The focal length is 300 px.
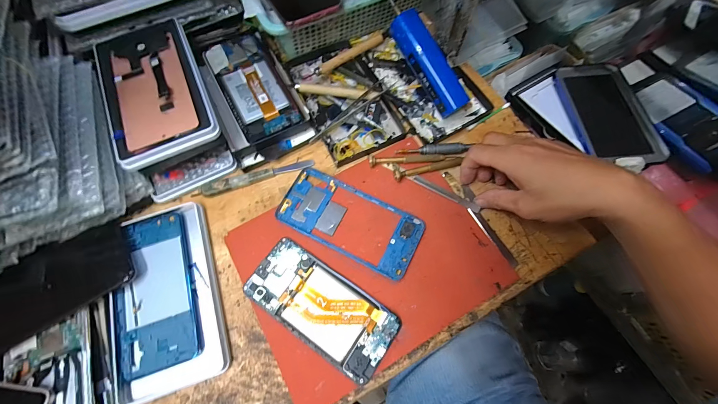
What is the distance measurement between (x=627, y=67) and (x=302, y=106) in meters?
0.477

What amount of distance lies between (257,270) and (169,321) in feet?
0.321

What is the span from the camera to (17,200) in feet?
0.833

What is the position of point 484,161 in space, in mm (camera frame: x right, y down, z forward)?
(129, -42, 311)

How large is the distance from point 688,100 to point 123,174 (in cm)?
68.9

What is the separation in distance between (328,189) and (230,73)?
194 mm

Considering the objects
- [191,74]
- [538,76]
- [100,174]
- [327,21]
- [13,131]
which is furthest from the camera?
[538,76]

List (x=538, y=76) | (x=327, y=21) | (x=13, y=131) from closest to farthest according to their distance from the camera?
(x=13, y=131)
(x=327, y=21)
(x=538, y=76)

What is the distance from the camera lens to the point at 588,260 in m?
0.466

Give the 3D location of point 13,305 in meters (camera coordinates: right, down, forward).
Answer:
(-0.350, 0.105, 0.307)

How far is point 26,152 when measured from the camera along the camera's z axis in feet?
0.813

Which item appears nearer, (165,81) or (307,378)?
(307,378)

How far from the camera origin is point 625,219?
0.245 meters

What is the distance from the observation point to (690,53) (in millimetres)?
434

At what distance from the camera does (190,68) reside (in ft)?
1.100

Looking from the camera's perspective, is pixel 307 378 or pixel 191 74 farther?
pixel 191 74

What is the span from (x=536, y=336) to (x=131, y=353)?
2.933ft

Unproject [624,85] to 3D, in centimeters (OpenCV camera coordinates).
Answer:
(34.7, -15.2, 39.6)

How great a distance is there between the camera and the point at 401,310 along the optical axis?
308 mm

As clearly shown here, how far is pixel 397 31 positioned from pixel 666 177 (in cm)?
38.1

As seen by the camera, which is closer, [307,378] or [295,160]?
[307,378]

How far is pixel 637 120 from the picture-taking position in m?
0.381

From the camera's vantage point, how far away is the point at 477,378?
43.0 cm
